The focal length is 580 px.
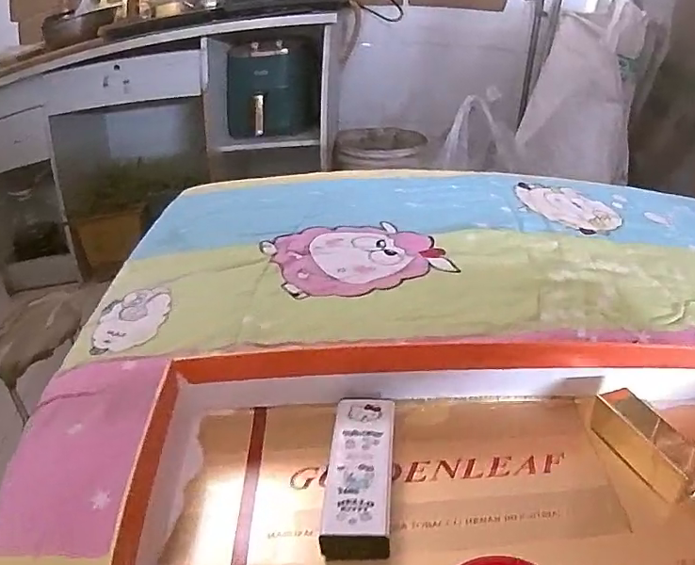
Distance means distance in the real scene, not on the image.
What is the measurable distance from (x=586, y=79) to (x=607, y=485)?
127.9 centimetres

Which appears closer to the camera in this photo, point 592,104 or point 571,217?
point 571,217

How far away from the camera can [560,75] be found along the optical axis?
4.482ft

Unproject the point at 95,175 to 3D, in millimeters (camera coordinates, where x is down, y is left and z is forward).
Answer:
(-406, 854, 1810)

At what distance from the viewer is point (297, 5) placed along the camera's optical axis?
1379 millimetres

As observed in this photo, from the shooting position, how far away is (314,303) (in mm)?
348

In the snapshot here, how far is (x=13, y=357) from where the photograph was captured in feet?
3.379

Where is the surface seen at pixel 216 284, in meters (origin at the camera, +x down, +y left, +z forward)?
(-0.002, 0.087, 0.378)

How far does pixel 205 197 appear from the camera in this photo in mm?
528

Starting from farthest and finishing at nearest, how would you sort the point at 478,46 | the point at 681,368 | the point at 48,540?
the point at 478,46, the point at 681,368, the point at 48,540

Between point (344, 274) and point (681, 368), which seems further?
point (344, 274)

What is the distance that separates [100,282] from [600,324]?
176.4cm

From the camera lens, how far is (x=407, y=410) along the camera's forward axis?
256mm

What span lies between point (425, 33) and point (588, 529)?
1.891 m

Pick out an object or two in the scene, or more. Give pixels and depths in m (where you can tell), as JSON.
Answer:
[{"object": "gold rectangular lighter", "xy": [645, 447], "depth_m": 0.205}, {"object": "pastel cartoon-sheep cloth", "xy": [413, 260], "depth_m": 0.388}, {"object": "orange-rimmed tray", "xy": [130, 476]}, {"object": "kitchen counter", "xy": [150, 52], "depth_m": 1.442}, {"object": "white Hello Kitty case", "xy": [358, 479], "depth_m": 0.205}]

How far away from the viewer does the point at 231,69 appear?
5.187 ft

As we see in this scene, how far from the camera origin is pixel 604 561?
17.3cm

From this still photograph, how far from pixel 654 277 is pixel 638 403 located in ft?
0.592
